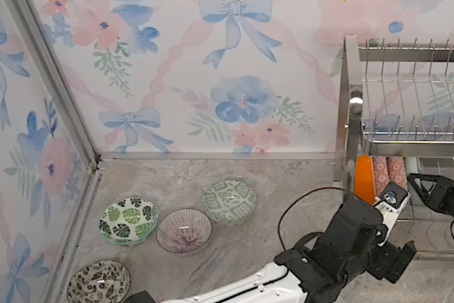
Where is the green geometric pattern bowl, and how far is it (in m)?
(225, 201), 1.118 m
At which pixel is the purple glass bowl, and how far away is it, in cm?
(183, 230), 106.6 cm
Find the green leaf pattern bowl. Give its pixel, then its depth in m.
(127, 221), 1.085 m
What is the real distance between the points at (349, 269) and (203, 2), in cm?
62.4
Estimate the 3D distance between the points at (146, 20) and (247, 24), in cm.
20.0
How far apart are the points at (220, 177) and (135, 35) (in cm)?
36.1
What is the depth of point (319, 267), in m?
0.66
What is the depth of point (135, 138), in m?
1.23
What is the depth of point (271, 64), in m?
1.07
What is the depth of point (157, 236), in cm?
101.4
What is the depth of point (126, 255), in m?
1.05
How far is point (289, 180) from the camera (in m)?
1.19
